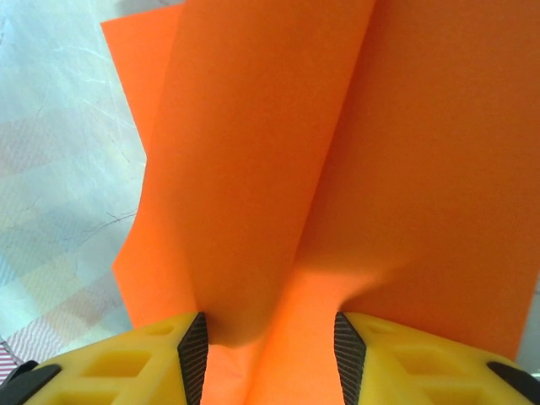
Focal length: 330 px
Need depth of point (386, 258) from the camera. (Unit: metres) 0.075 metres.
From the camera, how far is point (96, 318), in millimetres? 216 millimetres.
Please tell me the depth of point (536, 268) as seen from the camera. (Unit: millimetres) 63 millimetres.
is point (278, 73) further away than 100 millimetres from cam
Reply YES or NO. NO.
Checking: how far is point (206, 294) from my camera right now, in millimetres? 94 millimetres.
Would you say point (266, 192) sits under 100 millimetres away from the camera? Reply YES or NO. YES.
